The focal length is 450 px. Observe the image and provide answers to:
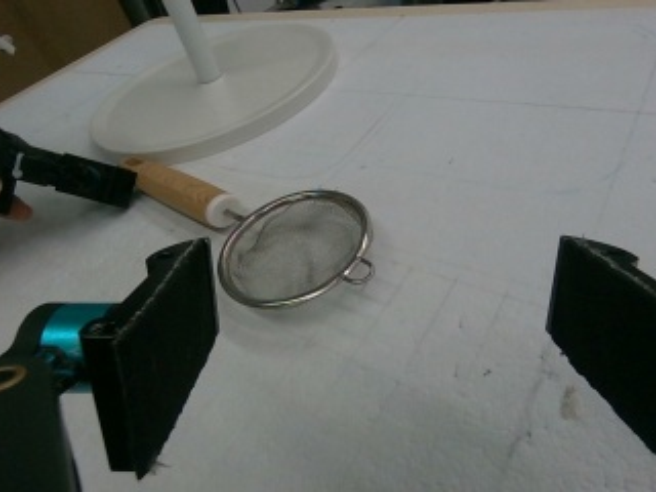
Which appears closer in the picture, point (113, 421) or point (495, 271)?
point (113, 421)

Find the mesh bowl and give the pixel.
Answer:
[298, 247]

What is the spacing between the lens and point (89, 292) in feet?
0.74

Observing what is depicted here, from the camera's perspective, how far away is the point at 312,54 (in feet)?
1.14

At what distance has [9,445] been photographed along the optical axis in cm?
4.7

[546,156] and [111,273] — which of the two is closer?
[546,156]

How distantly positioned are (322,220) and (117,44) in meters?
0.51

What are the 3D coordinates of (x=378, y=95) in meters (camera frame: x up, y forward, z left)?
(0.101, 0.298, -0.034)

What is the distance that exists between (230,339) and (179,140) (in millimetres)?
173

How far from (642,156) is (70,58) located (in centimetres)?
211.6

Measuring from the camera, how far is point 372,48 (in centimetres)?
35.6

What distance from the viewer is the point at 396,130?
0.26 metres

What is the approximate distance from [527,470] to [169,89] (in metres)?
0.37

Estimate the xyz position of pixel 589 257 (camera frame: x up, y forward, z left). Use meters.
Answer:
(-0.002, 0.084, -0.050)

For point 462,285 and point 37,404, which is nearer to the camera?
point 37,404

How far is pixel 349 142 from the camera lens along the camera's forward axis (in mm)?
264

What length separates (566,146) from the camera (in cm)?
21.2

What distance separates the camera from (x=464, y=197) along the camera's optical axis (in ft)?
0.67
